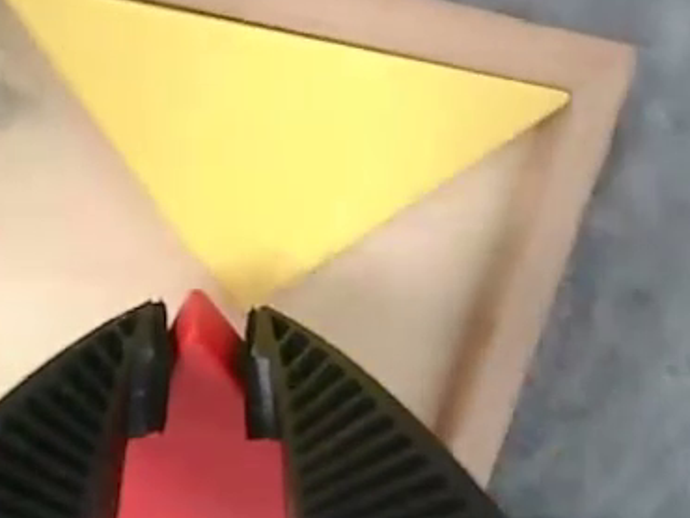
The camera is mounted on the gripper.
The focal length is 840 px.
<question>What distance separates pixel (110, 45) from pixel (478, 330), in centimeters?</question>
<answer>about 9 cm</answer>
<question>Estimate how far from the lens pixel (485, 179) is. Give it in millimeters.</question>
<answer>about 162 mm</answer>
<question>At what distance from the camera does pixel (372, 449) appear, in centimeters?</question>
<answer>about 10 cm</answer>
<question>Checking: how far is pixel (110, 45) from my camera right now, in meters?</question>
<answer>about 0.13 m</answer>
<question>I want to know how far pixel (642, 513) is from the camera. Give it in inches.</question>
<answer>about 8 in</answer>
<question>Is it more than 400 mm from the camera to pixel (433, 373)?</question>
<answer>no</answer>
